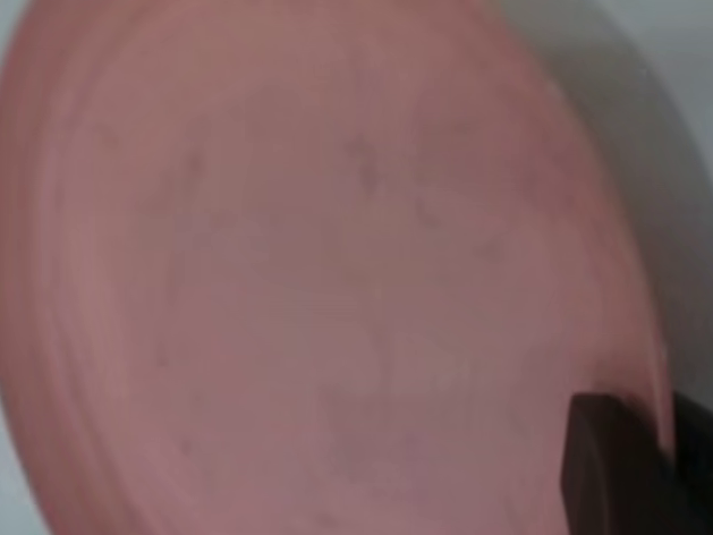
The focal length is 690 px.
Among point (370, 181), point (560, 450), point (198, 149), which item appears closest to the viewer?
point (560, 450)

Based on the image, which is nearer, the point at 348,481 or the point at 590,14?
the point at 590,14

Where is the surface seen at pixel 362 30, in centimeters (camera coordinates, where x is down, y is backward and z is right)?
(-5.1, -14.8, 0.1)

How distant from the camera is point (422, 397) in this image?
0.15 m

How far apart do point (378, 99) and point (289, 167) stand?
0.098ft

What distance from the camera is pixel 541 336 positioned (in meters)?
0.14

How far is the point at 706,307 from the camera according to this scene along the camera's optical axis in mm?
122

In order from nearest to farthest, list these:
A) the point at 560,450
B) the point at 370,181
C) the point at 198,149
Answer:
the point at 560,450
the point at 370,181
the point at 198,149

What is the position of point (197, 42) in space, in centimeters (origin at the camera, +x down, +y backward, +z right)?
(-5.7, -17.5, -4.0)

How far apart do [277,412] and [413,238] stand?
65 mm

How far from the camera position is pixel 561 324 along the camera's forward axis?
0.13 m

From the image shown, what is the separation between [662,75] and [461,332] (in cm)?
6.1

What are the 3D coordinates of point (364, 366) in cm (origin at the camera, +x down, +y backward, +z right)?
(2.4, -16.3, 0.2)

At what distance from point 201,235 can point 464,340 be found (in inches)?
3.23

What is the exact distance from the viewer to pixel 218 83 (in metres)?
0.17

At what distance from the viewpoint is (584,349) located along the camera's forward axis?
130mm

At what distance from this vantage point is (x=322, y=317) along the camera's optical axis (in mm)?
169

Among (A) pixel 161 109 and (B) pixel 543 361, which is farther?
(A) pixel 161 109

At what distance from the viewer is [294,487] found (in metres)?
0.18

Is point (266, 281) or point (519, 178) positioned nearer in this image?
point (519, 178)

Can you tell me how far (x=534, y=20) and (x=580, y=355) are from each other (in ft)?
0.21

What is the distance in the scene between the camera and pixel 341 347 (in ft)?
0.55
